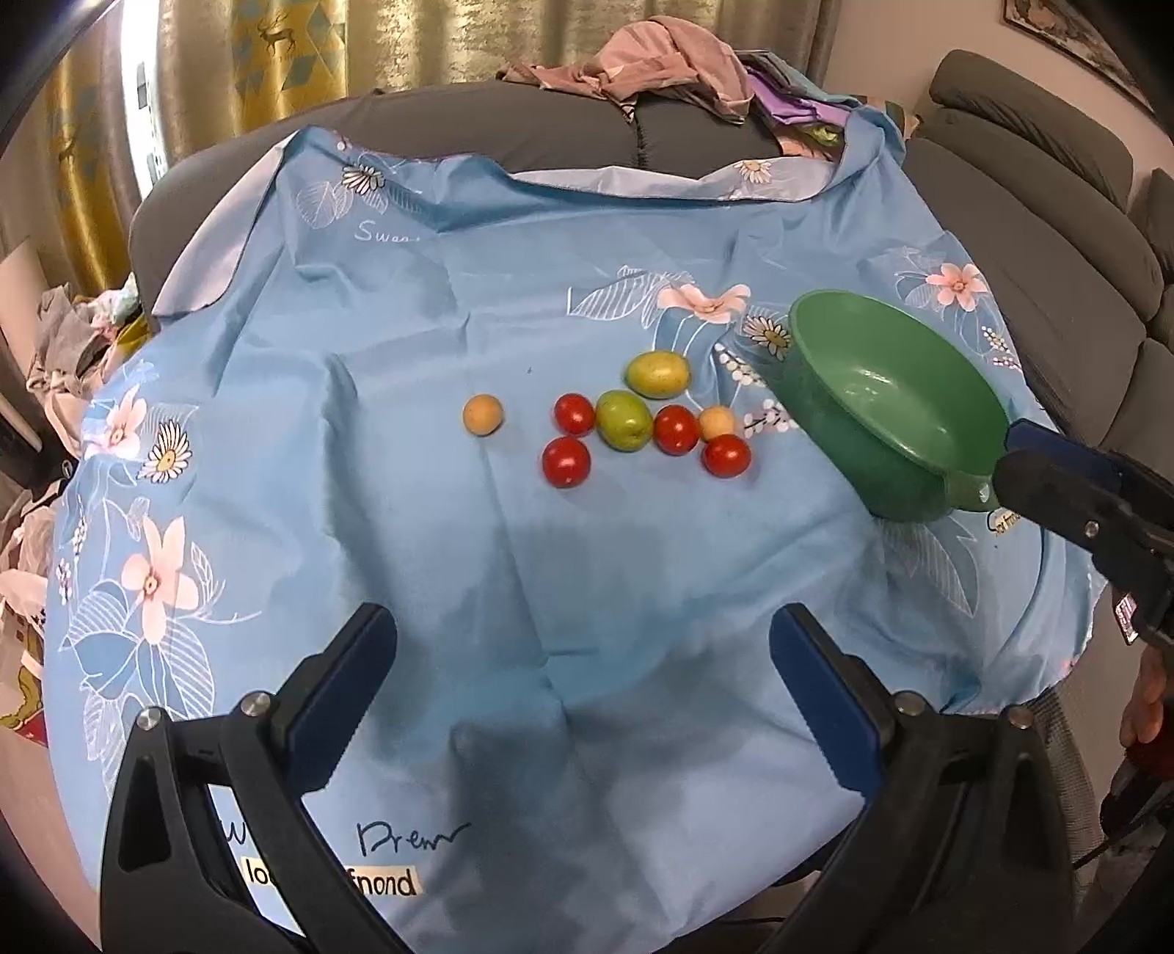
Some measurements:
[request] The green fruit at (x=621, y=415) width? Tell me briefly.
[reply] The green fruit at (x=621, y=415) is approximately 3.5 cm in width.
